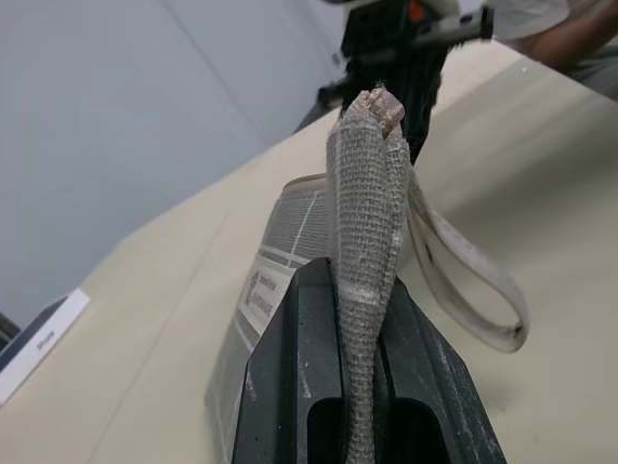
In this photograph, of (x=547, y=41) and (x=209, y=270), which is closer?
(x=209, y=270)

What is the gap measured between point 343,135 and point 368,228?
18 mm

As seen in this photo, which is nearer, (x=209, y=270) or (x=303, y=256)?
(x=303, y=256)

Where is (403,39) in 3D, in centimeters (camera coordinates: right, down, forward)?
(4.3, -8.8, 19.8)

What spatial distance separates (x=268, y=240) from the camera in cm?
19.4

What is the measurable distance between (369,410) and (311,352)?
12 millimetres

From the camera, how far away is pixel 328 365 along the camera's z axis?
0.062 m

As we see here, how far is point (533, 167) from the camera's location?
251 millimetres

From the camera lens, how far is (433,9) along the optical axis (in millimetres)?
203

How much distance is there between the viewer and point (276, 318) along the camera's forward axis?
74 mm

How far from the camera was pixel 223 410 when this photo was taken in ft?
0.740

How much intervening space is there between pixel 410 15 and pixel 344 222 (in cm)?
16.4

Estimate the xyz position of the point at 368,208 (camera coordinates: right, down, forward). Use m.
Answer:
(0.010, -0.004, 0.071)

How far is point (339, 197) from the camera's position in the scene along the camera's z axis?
75mm

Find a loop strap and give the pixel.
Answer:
(471,289)

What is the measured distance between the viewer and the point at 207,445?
8.59 inches

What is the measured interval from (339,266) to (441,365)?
0.022 m

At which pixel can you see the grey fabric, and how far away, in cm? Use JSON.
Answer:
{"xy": [369, 217], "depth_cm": 7.1}
